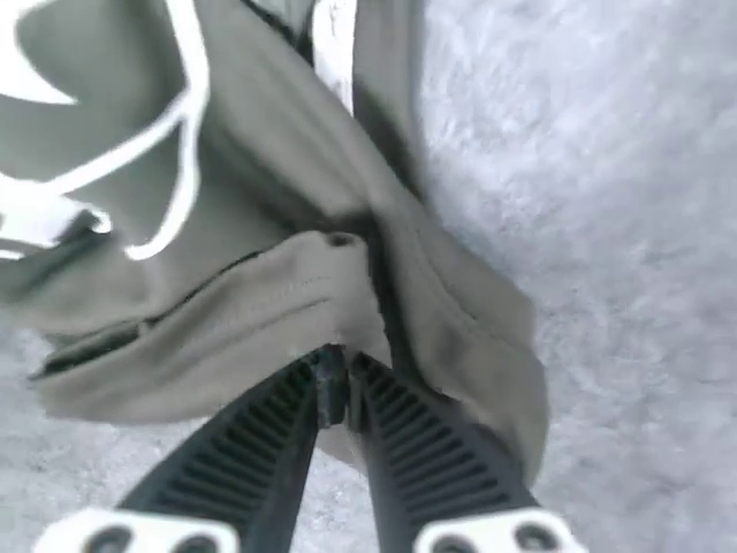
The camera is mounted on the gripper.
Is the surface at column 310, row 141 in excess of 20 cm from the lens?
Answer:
nope
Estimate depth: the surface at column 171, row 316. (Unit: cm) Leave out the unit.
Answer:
14.6
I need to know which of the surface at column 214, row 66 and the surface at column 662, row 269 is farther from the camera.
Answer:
surface at column 662, row 269
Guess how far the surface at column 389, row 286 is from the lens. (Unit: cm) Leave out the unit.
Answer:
14.6
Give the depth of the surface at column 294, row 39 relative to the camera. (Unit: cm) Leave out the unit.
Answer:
13.4
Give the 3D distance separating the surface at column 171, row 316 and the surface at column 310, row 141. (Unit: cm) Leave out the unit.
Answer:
6.3
